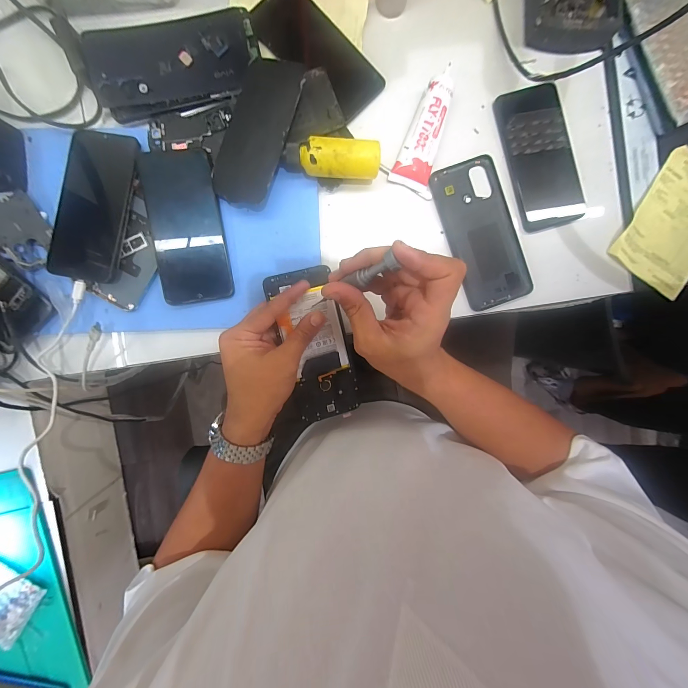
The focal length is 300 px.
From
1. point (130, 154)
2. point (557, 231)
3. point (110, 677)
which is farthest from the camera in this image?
point (557, 231)

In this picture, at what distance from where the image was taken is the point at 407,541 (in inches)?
8.72

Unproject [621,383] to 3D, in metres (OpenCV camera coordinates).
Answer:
(0.642, 0.092, 0.694)

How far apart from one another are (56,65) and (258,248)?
0.290 metres

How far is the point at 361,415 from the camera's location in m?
0.411

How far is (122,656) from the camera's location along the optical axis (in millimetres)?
225

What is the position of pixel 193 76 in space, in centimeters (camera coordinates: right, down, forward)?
(-16.1, -28.7, 32.2)

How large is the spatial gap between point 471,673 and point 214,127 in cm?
48.4

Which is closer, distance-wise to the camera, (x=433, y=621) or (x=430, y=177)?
(x=433, y=621)

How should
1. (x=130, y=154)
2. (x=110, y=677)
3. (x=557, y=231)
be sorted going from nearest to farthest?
(x=110, y=677)
(x=130, y=154)
(x=557, y=231)

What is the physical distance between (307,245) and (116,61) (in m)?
0.270

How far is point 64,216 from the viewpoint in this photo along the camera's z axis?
1.048 feet

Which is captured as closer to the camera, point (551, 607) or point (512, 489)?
point (551, 607)

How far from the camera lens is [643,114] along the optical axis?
1.184 ft

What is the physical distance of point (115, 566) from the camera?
0.415 metres

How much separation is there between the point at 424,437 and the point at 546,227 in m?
0.291

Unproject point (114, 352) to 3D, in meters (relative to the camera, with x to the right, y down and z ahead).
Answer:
(-0.263, 0.009, 0.343)

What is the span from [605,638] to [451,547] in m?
0.083

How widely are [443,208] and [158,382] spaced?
57.9 centimetres

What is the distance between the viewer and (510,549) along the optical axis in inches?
8.00

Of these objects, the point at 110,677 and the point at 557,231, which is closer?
the point at 110,677

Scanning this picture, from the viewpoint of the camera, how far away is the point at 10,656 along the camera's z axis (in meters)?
0.334

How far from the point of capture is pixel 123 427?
1031mm
